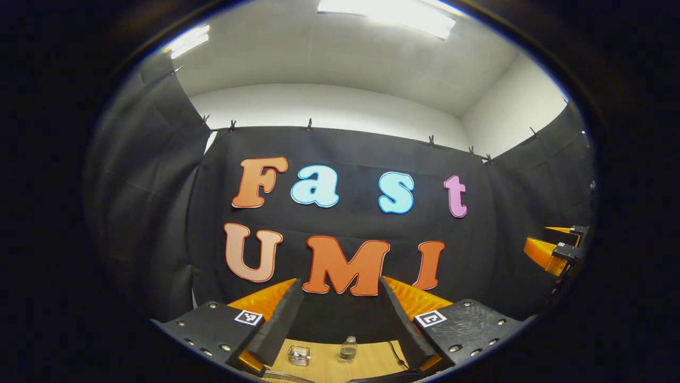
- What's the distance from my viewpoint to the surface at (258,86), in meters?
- From the lens, the surface at (258,86) is about 0.733 m away.
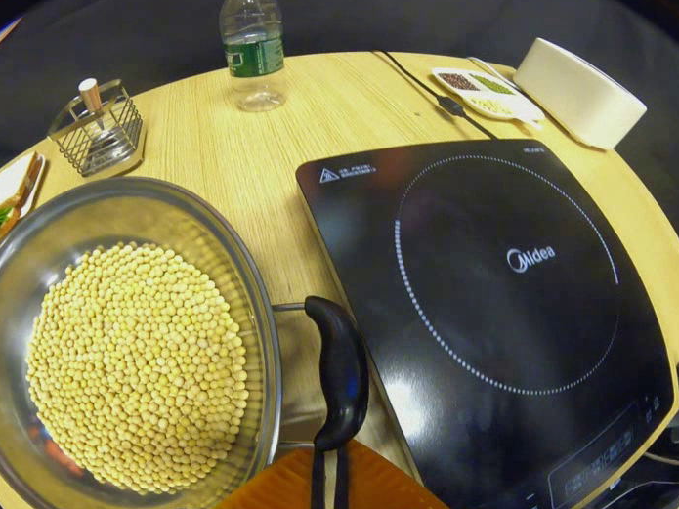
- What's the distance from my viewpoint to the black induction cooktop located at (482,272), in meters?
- From the lens, the black induction cooktop located at (482,272) is about 0.172 m away.
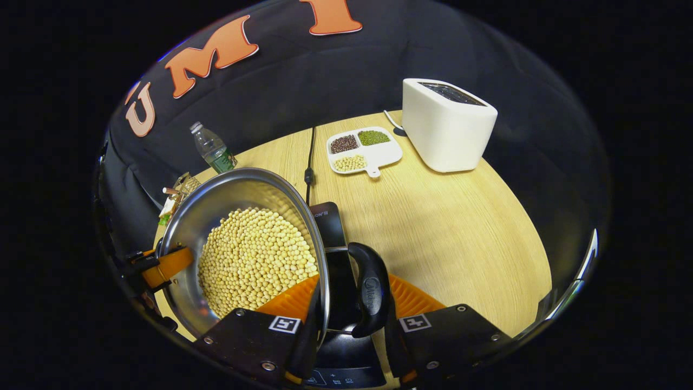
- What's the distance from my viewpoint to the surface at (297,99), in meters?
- From the lens, the surface at (297,99) is about 0.428 m away.
